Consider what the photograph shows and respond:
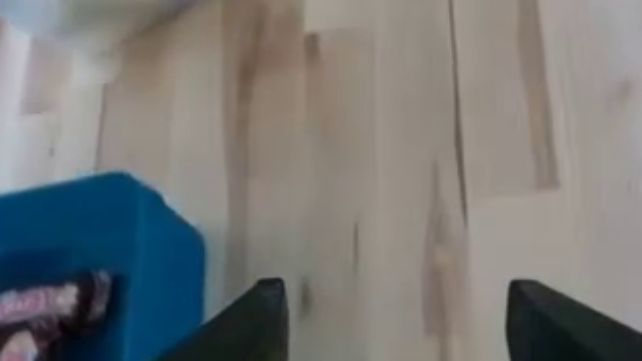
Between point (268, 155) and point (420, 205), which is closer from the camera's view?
point (420, 205)

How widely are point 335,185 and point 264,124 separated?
0.200ft

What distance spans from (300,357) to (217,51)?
195 millimetres

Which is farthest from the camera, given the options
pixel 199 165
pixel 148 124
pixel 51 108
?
pixel 51 108

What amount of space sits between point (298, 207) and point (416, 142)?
71 millimetres

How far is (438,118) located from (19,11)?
0.263 meters

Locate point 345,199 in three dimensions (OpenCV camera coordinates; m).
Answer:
(0.013, 0.010, 0.340)

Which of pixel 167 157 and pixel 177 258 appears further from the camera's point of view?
pixel 167 157

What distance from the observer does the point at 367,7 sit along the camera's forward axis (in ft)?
1.230

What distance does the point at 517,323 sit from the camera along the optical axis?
10.0 centimetres

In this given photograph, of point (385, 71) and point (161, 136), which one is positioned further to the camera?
point (161, 136)

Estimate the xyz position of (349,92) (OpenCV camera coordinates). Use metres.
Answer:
(0.016, -0.048, 0.361)

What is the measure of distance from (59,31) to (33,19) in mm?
17

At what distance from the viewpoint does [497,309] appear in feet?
0.958

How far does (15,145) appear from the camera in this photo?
453 millimetres

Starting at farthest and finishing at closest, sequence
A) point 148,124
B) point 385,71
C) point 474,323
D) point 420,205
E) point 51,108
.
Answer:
1. point 51,108
2. point 148,124
3. point 385,71
4. point 420,205
5. point 474,323

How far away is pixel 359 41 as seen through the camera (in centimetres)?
36.9

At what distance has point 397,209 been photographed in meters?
0.327

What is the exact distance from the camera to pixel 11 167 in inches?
17.59

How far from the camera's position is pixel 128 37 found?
440 mm

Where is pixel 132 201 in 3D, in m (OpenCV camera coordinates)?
(-0.096, 0.011, 0.337)

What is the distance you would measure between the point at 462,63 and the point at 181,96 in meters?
0.174

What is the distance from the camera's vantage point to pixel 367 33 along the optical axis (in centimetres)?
36.9
